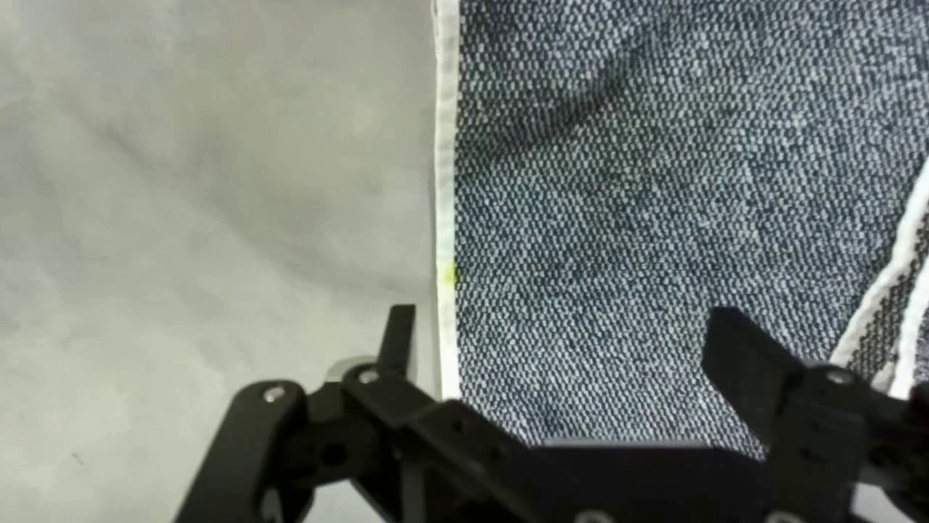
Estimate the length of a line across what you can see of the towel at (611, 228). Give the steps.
Actual size ≈ 18.2 cm
Edge pixels: (457, 228), (895, 228)
Apparent size = 895 - 457 = 438 px
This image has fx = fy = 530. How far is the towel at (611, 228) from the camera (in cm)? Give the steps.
Distance from the camera = focal length × actual size / apparent size = 530 × 18.2 / 438 = 22.0 cm
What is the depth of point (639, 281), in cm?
24.1
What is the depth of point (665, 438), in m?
0.267
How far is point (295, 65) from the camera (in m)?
0.226
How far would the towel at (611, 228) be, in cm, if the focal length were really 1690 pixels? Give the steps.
Distance from the camera = focal length × actual size / apparent size = 1690 × 18.2 / 438 = 70.2 cm
